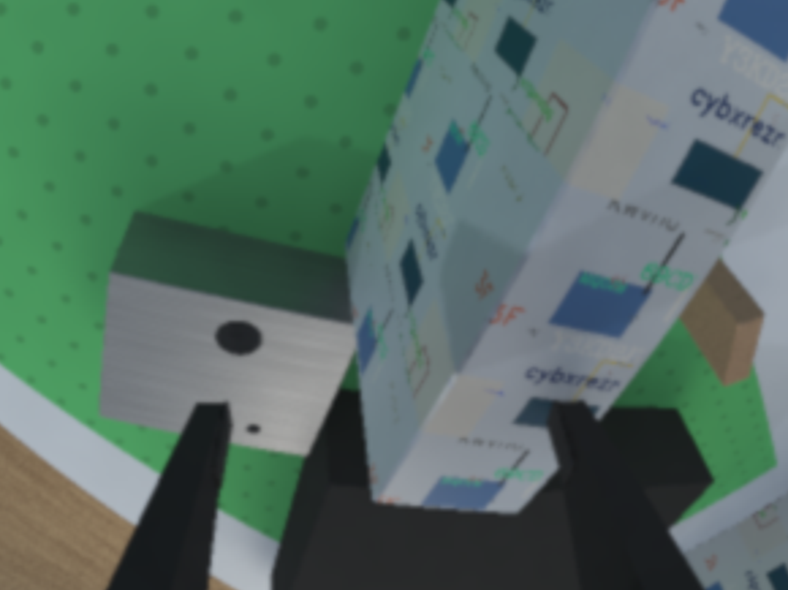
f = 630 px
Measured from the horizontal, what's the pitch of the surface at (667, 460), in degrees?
90

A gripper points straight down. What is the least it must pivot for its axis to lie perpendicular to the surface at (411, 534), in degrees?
0

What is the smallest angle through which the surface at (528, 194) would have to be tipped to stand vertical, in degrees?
0

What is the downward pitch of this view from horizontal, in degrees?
50

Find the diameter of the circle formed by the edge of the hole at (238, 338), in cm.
1.7

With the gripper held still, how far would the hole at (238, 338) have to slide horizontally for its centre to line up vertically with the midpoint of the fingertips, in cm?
6.3

